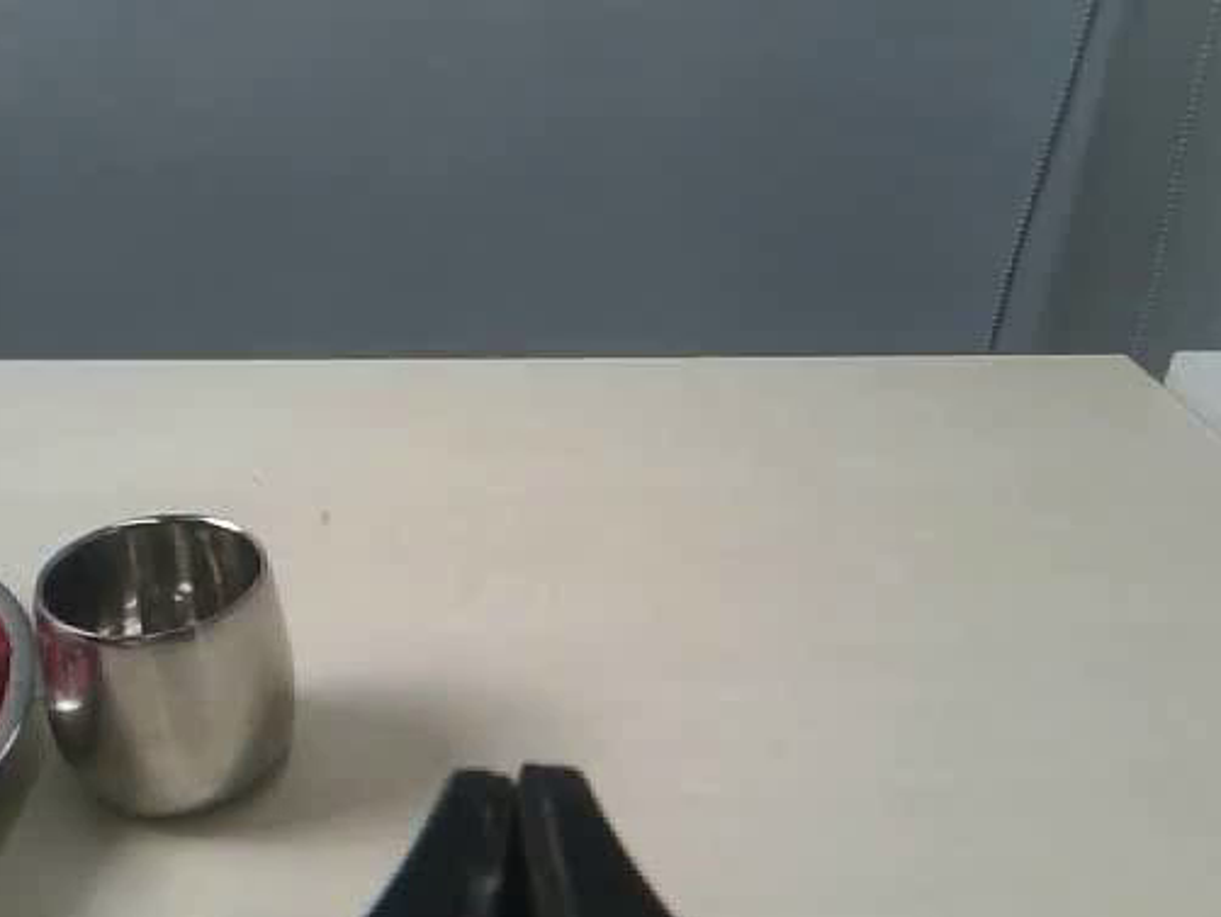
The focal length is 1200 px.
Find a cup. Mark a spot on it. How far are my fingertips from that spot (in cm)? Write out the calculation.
Where the fingertips would meet: at (515, 851), depth ≈ 12.0 cm
Cup: at (169, 662), depth ≈ 33.5 cm
Ahead = object depth − fingertip depth = 33.5 − 12.0 = 21.5 cm
Right of the fingertips ≈ -9.7 cm
Down from the fingertips ≈ 0.4 cm
Straight-line distance = √(ahead² + right² + down²) = √(21.5² + (-9.7)² + 0.4²) = 23.6 cm
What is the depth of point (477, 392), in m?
0.647
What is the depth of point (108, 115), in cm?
85.2
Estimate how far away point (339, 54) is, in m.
0.844
